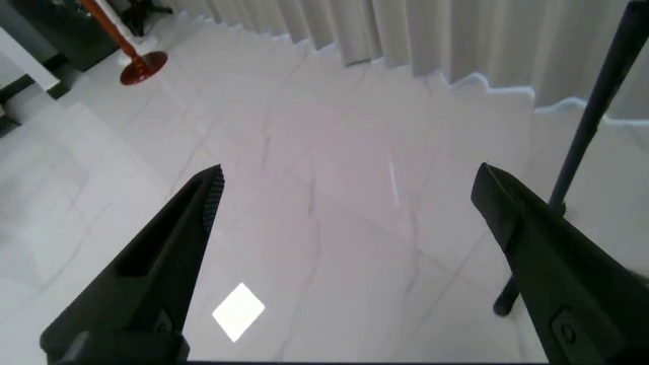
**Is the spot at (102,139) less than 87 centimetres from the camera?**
No.

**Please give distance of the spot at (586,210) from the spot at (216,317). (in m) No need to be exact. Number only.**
1.24

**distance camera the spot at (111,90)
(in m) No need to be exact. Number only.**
2.42

